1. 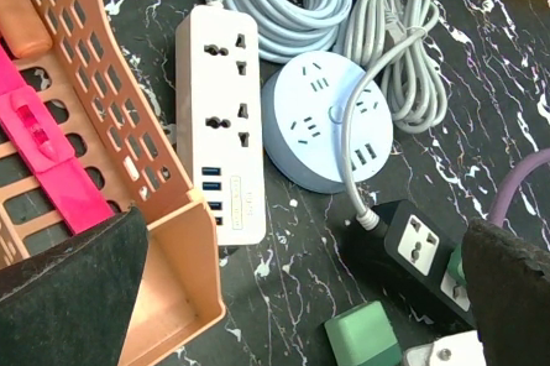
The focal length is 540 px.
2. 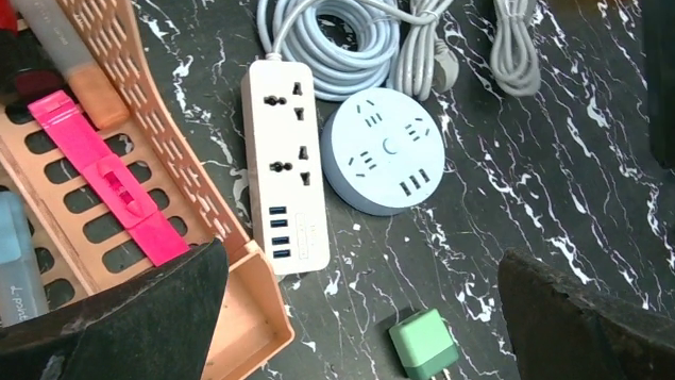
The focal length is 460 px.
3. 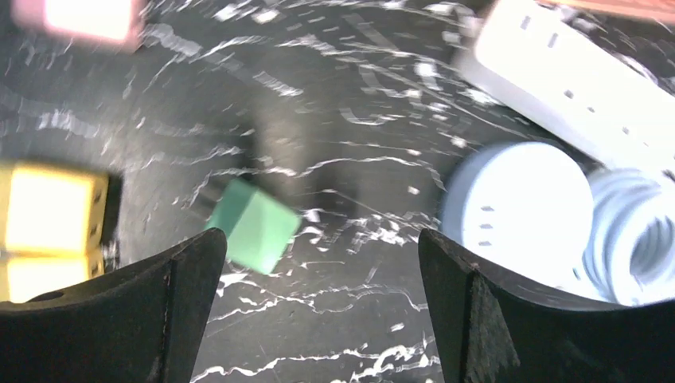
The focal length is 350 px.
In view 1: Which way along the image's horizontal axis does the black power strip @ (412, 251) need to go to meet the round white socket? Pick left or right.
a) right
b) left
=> b)
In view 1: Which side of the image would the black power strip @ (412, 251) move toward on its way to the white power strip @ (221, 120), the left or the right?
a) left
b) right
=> a)
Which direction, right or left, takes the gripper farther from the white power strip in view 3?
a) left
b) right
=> a)
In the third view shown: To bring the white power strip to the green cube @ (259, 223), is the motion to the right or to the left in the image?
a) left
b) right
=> a)
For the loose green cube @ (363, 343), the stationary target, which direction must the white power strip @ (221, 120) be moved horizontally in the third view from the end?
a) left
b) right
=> b)
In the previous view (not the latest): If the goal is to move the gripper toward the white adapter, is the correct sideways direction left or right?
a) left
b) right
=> a)
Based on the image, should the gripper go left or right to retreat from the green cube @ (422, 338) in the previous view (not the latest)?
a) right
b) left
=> b)
